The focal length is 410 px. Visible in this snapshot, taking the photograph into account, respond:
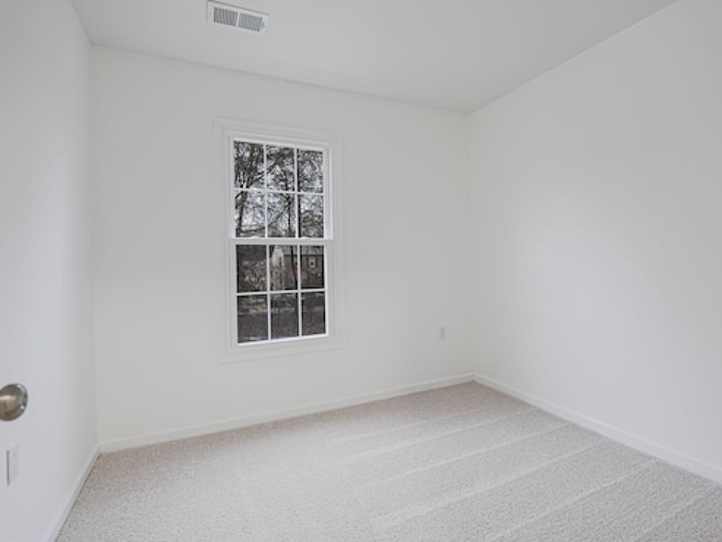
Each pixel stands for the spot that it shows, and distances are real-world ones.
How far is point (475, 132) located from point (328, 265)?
6.33 feet

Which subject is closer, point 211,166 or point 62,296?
point 62,296

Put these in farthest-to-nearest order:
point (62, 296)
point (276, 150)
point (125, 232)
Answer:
point (276, 150)
point (125, 232)
point (62, 296)

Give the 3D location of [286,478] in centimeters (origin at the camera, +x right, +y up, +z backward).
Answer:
(-41, -117, -237)

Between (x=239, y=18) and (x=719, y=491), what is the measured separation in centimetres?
371

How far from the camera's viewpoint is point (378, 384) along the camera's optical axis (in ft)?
11.7

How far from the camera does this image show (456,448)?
2608mm

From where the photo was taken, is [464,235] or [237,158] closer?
[237,158]

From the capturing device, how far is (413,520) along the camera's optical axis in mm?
1928

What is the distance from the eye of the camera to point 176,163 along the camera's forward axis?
9.53ft

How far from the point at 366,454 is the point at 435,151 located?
8.76 ft

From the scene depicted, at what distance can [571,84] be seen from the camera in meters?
2.82

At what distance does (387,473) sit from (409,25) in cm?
270

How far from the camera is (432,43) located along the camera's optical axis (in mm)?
2691

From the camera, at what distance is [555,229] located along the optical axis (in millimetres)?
3015

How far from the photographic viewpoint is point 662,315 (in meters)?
2.32

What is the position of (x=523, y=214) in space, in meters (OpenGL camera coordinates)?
(1.37, 0.47, -3.31)

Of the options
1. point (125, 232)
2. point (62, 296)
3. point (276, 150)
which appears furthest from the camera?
point (276, 150)

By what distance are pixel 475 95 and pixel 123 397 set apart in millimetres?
3557

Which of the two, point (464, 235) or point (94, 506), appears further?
point (464, 235)

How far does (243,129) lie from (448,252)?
2083 mm

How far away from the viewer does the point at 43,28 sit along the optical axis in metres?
1.90

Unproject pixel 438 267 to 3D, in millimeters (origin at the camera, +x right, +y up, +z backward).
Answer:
(747, 37, -3823)
